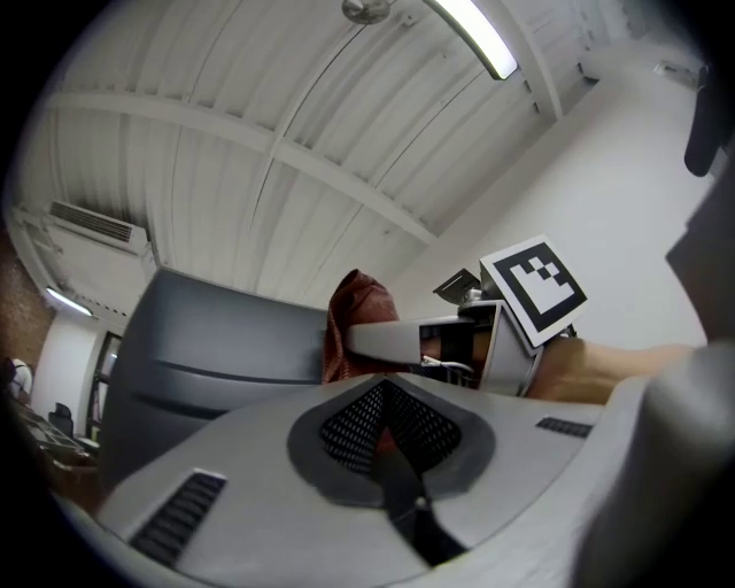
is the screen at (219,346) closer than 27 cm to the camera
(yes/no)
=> yes
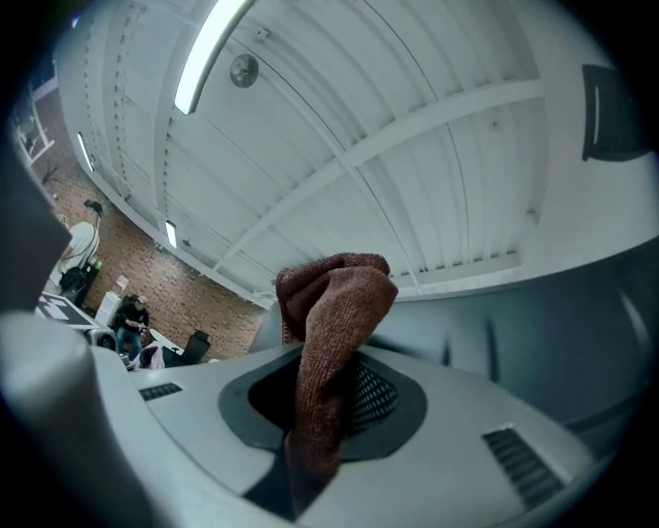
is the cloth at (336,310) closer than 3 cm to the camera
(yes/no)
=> no
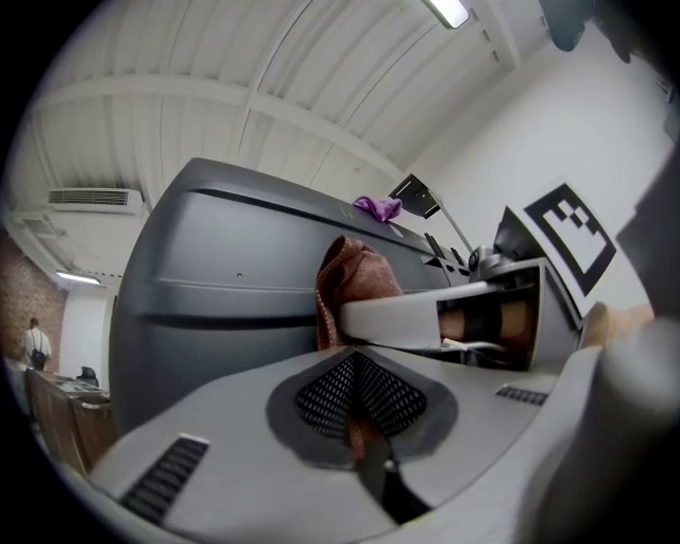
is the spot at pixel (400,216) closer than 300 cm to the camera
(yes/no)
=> yes
